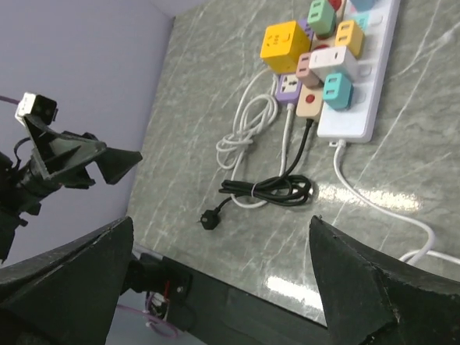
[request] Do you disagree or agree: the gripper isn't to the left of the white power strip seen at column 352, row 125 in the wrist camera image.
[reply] Disagree.
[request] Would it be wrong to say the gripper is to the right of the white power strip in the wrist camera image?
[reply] Yes.
